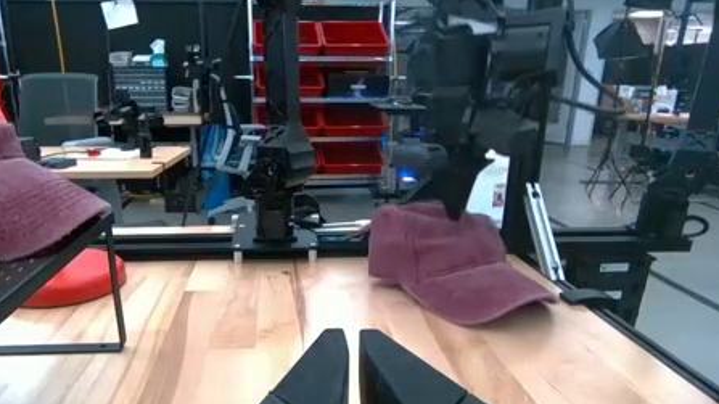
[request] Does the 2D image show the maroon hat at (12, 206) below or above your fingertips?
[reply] In the 2D image, the maroon hat at (12, 206) is above the fingertips.
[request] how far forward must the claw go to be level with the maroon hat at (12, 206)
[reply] 24.0 centimetres ahead.
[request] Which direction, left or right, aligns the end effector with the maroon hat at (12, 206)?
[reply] Left!
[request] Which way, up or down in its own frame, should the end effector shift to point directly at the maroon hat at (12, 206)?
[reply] Move down.
